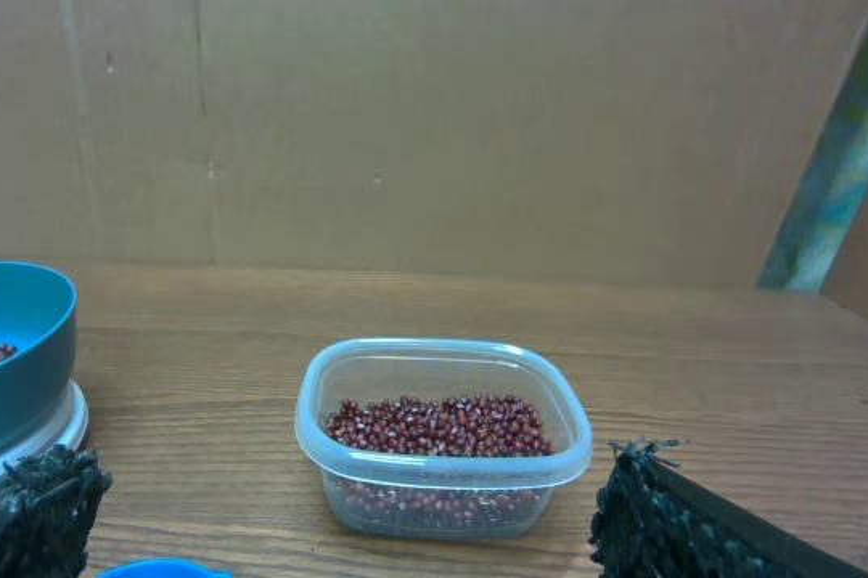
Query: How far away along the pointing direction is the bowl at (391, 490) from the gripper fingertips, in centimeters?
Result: 12.3 centimeters
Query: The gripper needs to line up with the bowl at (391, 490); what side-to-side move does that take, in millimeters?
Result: right 16 millimeters
